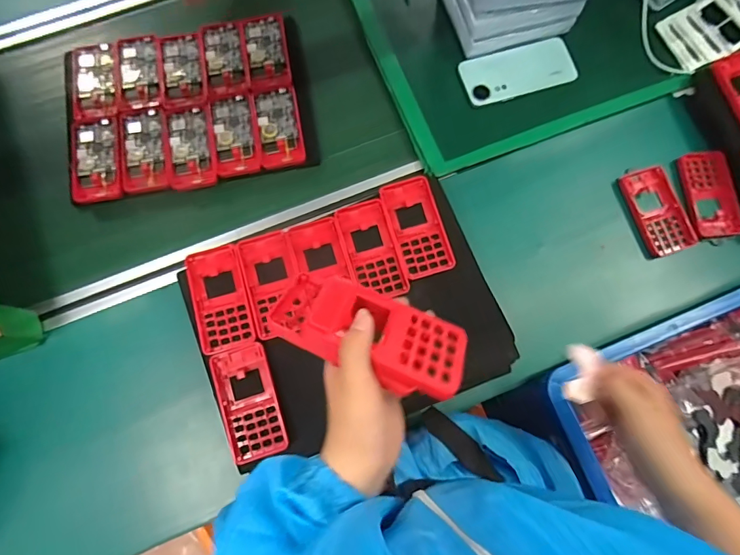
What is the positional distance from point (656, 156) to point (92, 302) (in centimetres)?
86.2

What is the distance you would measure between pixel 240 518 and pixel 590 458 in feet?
1.234

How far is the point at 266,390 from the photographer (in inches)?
19.62

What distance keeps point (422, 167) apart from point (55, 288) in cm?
51.9

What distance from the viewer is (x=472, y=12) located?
572 millimetres

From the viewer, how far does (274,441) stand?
1.596 ft

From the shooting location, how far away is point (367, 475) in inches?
11.87

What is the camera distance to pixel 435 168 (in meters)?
0.607

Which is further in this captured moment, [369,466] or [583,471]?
[583,471]

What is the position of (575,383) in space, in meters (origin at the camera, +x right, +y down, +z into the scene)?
(0.195, 0.101, 0.414)

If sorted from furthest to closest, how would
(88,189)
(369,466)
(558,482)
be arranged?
(88,189) → (558,482) → (369,466)

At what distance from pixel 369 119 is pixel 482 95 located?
16.3 centimetres

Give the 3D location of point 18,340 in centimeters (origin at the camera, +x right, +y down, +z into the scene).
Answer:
(-42.9, 7.6, 53.2)

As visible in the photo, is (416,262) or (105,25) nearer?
(416,262)

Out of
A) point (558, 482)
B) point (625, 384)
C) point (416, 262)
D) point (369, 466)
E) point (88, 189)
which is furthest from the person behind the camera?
point (88, 189)

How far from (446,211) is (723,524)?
15.37 inches

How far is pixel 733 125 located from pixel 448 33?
41.4 centimetres

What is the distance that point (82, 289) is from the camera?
0.589 meters

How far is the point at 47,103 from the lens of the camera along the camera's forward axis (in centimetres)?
62.7

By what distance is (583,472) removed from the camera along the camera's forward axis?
0.484 metres

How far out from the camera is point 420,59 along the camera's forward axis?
25.55 inches

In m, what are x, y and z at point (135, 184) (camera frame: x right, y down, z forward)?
(-0.323, -0.128, 0.601)
